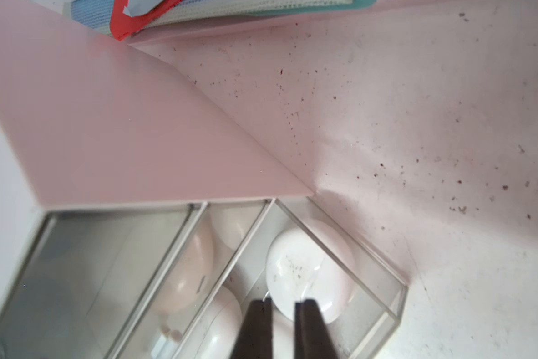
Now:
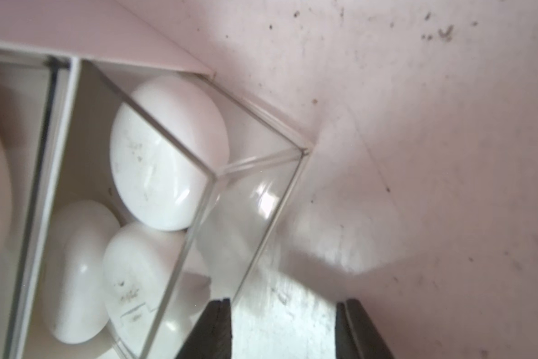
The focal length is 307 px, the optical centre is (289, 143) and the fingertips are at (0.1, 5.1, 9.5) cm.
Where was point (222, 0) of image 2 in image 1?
[325, 152]
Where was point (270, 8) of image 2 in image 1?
[358, 166]
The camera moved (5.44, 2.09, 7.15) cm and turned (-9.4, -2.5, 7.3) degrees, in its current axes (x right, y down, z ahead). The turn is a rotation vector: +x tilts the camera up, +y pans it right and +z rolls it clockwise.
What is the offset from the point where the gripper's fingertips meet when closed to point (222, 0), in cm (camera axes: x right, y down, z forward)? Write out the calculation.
In image 1: (325, 152)
Lens distortion: small
With the camera's turn undone = (325, 152) rotated by (9.4, 2.5, -7.3) degrees = (337, 96)
Shift in x = 337 − 222 = 115 px
Pixels from centre = 337 − 289 = 48 px
Depth = (focal length × move right − pixels from centre × move ahead) / shift = (307 × 5.44 − 48 × 7.15) / 115 = (1670.08 − 343.2) / 115 = 1326.88 / 115 = 11.5 cm
Right of the camera ≈ -2.5 cm
Down from the camera ≈ -5.0 cm
From the fingertips = (right, down, depth) − fingertips = (-2.5, -5.0, 11.5) − (0.1, 5.1, 9.5) = (-2.6, -10.1, 2.0) cm
Would the fingertips close on that exact spot? no
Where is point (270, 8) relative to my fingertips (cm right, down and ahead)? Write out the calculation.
In image 1: (358, 166)
Lens distortion: small
With the camera's turn undone = (358, 166) rotated by (9.4, 2.5, -7.3) degrees = (372, 106)
Shift in x = 372 − 270 = 102 px
Pixels from centre = 372 − 289 = 83 px
Depth = (focal length × move right − pixels from centre × move ahead) / shift = (307 × 5.44 − 83 × 7.15) / 102 = (1670.08 − 593.45) / 102 = 1076.63 / 102 = 10.6 cm
Right of the camera ≈ -0.7 cm
Down from the camera ≈ -4.3 cm
From the fingertips = (right, down, depth) − fingertips = (-0.7, -4.3, 10.6) − (0.1, 5.1, 9.5) = (-0.8, -9.4, 1.1) cm
Would the fingertips close on that exact spot? no
